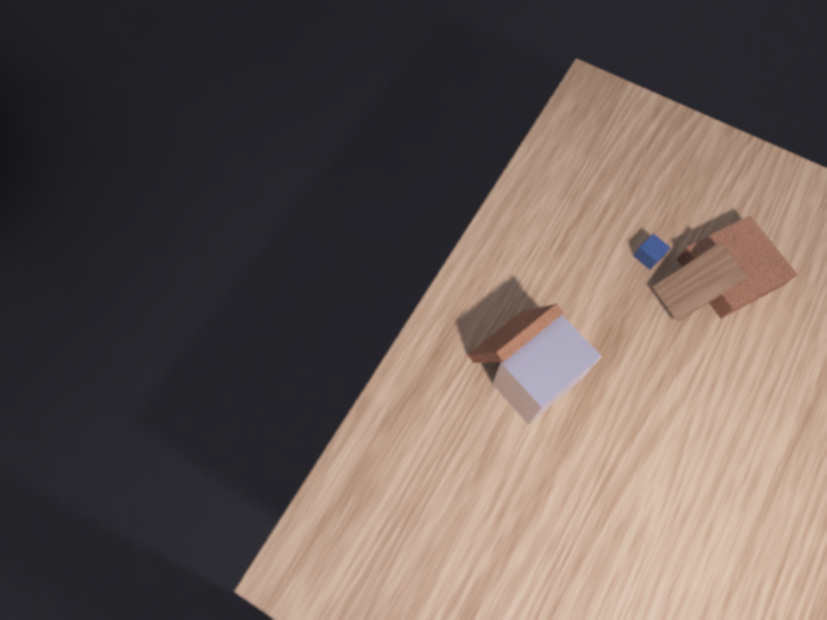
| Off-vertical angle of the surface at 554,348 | 90° |
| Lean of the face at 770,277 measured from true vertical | 90° |
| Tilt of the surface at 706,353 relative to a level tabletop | 0° |
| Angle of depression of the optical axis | 68° |
